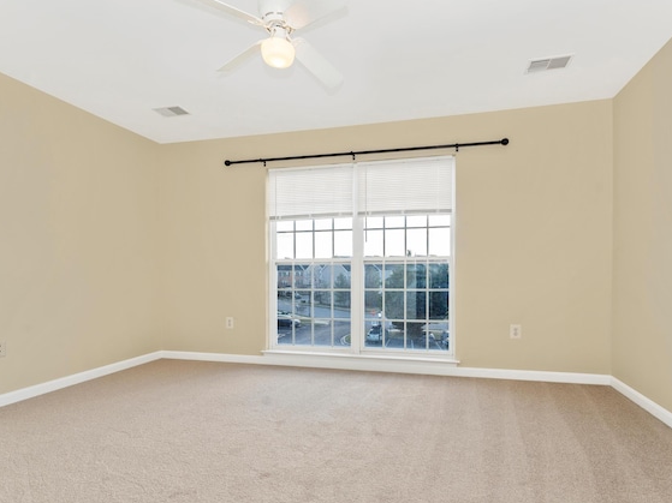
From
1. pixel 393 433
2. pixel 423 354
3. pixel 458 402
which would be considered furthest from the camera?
pixel 423 354

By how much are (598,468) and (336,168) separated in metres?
3.47

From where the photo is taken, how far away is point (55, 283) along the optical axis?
3.68 m

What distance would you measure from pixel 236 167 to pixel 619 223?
13.1 feet

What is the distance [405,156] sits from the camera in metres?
4.13

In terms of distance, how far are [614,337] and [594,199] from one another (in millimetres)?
1285

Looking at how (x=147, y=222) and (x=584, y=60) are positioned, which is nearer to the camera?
(x=584, y=60)

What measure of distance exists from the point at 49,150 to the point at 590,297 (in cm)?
513

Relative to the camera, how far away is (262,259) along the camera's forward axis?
15.0ft

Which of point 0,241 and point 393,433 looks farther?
point 0,241

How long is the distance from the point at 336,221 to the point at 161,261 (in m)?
2.24

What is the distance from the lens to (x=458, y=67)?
3.06 meters

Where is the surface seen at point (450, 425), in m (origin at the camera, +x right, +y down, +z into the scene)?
(0.80, 1.21, 2.67)

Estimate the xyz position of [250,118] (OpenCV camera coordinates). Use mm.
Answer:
(-879, -1384, 4156)

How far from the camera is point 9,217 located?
3.31m

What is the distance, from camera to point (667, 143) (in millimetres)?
2666

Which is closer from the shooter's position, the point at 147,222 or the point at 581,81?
the point at 581,81

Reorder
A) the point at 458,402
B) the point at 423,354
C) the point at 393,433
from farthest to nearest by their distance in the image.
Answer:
1. the point at 423,354
2. the point at 458,402
3. the point at 393,433

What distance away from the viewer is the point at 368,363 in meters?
4.16

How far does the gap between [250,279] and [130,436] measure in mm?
2235

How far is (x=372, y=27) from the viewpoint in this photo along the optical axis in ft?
8.40

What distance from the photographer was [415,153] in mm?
4101

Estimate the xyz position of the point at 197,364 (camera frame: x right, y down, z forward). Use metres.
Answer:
(-1.57, 1.30, 4.55)
